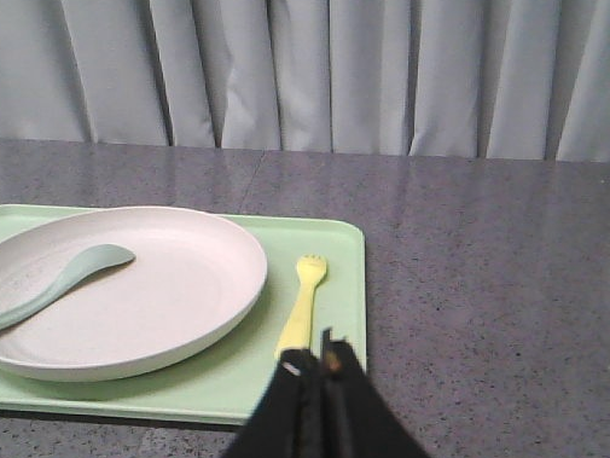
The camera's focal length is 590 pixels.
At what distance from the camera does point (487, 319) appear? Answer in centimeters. 44.9 cm
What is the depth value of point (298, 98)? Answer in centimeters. 76.0 cm
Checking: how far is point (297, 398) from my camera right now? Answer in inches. 3.6 in
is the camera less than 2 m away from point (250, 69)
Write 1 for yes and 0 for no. 1
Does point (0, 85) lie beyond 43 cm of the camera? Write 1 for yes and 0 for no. 1
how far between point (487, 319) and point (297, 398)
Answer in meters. 0.386 m
